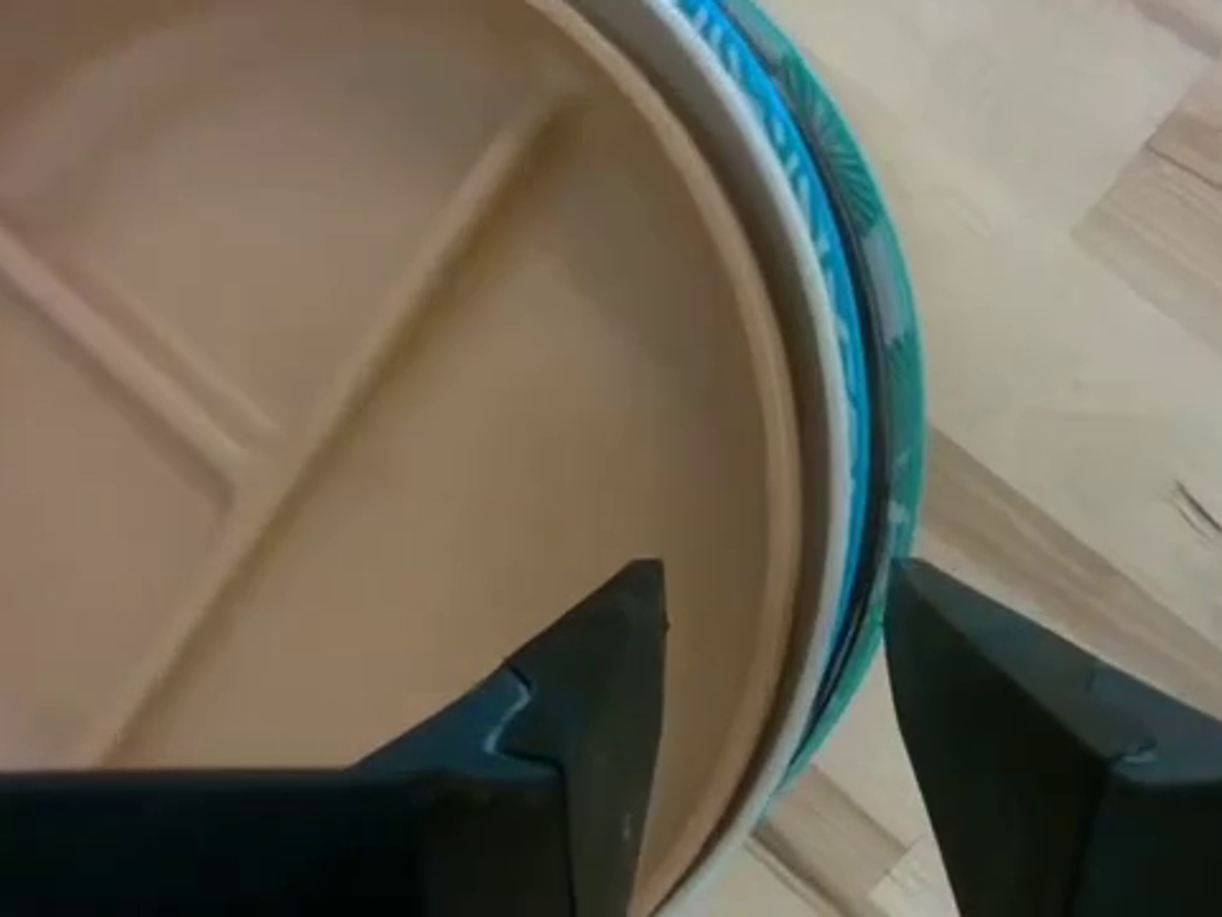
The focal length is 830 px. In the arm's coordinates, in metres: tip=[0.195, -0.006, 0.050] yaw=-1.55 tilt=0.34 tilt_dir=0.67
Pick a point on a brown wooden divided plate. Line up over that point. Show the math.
Brown wooden divided plate: at (296, 383)
Spot straight below the gripper: (820, 562)
Offset right in the picture ≈ -0.116 m
Offset up in the picture ≈ 0.027 m
Picture right, in the arm's axes = (cos(yaw), sin(yaw)) = (cos(-1.55), sin(-1.55)) = (0.021, -1.000)
Picture up, in the arm's axes = (-sin(yaw), cos(yaw)) = (1.000, 0.021)
Move = offset right * picture right + offset up * picture up = -0.116 * (0.021, -1.000) + 0.027 * (1.000, 0.021) = (0.025, 0.117) m
Goal = tip + move = (0.195, -0.006) + (0.025, 0.117) = (0.220, 0.111) m
Distance to move = sqrt(0.025^2 + 0.117^2) = 0.120 m
Already lined up (within 0.02 m)? 0.120 >= 0.02, so no
